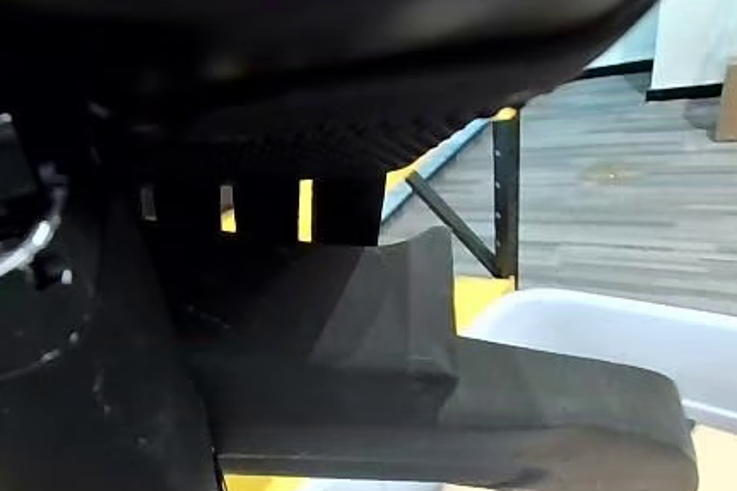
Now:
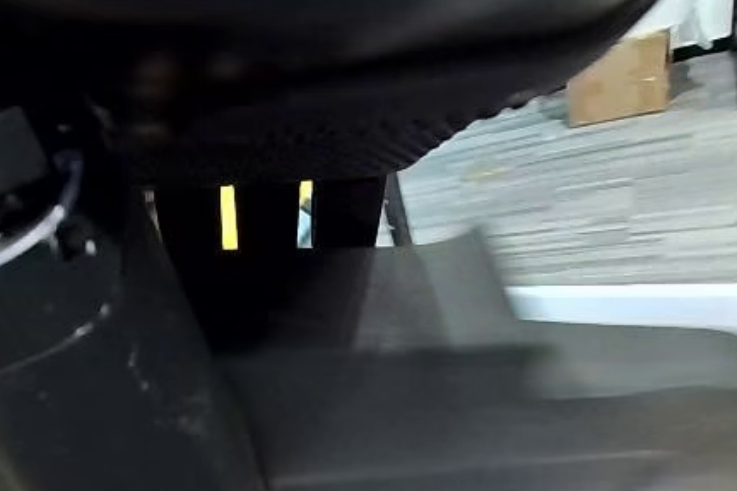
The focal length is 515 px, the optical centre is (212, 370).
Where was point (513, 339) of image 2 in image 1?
moved
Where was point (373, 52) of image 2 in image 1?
on the gripper
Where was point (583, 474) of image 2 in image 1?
moved
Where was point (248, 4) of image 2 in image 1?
on the gripper
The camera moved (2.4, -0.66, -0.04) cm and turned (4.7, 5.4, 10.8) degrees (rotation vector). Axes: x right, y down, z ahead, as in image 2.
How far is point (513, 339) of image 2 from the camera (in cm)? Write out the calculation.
Match in image 1: it moved, so can't triangulate
Estimated depth ≈ 8.4 cm
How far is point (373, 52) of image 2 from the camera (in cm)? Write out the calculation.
Match in image 1: it moves with the camera, so can't triangulate
Estimated depth ≈ 4.7 cm
